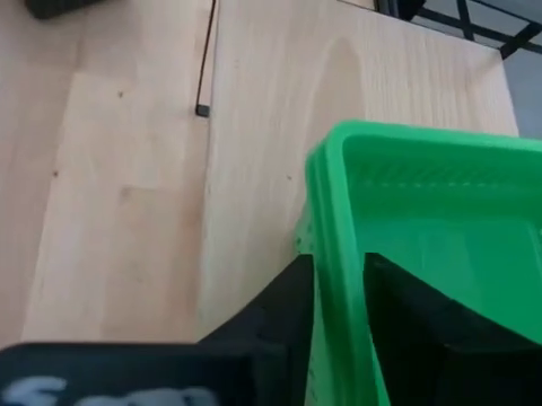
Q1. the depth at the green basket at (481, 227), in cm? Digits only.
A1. 17

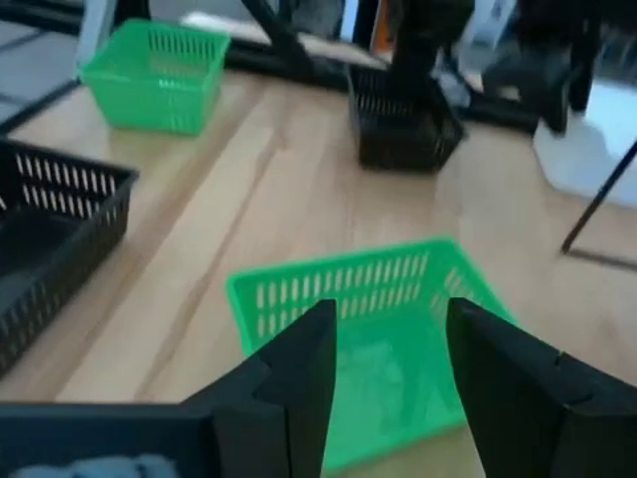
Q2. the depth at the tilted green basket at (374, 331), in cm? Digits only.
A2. 29

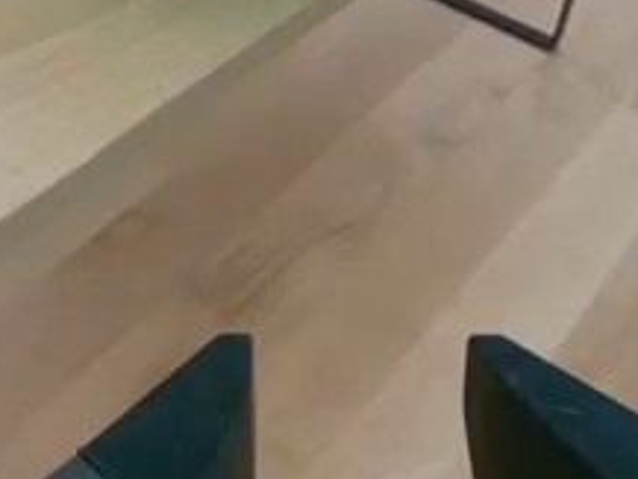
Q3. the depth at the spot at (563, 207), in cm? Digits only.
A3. 45

